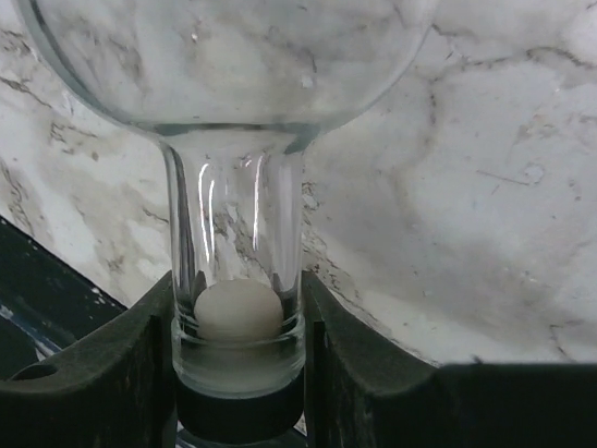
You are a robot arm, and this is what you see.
Input: Which one's nearer, point <172, 286> or point <10, 178>?
A) point <10, 178>
B) point <172, 286>
Output: B)
Input: What's the camera depth reading for point <545, 353>?
A) 5.2 cm
B) 2.7 cm
C) 18.6 cm
D) 9.8 cm
Output: C)
Input: Give the depth of point <357, 307> relative to the camera.
A) 11.7 cm
B) 20.5 cm
Output: B)
Input: Compare point <47, 286> with point <93, 138>: which one is closer to the camera?
A) point <47, 286>
B) point <93, 138>
Output: B)
Input: Estimate how far from the lens point <137, 264> is.
A) 11.4 cm
B) 2.7 cm
C) 5.6 cm
D) 23.5 cm
Output: D)
Input: Please compute the straight-line distance between point <545, 353> and point <93, 138>.
A) 21.3 cm
B) 31.7 cm
Output: A)
